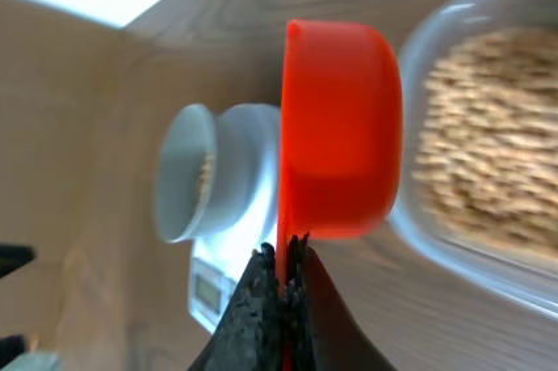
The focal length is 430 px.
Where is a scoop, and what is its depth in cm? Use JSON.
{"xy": [342, 87], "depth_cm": 9.9}
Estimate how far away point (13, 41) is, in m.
0.970
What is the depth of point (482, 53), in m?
0.186
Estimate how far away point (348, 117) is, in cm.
9.7
